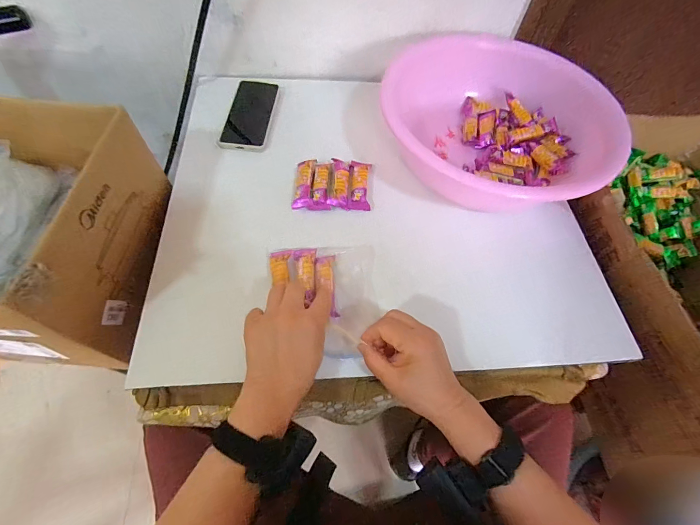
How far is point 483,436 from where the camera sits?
0.31m

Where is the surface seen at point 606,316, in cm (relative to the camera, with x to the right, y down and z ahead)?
(33.2, 7.1, 43.4)

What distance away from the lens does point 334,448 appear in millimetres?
808

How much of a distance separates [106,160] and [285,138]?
258 millimetres

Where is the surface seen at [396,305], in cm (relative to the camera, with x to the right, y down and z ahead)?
(5.9, 5.5, 42.9)

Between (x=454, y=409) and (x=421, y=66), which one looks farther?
(x=421, y=66)

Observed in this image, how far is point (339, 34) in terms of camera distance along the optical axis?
0.60 metres

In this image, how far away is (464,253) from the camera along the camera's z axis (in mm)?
456

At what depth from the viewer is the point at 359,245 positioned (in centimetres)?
46.7

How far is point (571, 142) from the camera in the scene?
0.54 meters

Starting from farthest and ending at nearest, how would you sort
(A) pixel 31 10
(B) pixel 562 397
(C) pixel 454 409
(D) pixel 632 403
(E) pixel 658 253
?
(E) pixel 658 253 → (A) pixel 31 10 → (D) pixel 632 403 → (B) pixel 562 397 → (C) pixel 454 409

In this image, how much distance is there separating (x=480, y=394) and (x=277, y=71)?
0.63 meters

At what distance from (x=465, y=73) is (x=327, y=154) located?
294mm

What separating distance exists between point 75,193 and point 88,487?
803 mm

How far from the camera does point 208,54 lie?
58.4 cm

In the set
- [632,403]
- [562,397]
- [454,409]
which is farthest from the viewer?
[632,403]

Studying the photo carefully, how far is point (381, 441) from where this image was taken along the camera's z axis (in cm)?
82.1

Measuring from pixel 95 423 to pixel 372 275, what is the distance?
85.6 centimetres

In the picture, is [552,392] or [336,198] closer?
[552,392]

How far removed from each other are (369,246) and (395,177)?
0.447ft

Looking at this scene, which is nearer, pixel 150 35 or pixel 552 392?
pixel 552 392

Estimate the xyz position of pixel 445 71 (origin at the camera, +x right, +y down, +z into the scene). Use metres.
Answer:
(0.166, -0.330, 0.581)

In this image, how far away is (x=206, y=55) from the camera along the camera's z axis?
0.58 meters
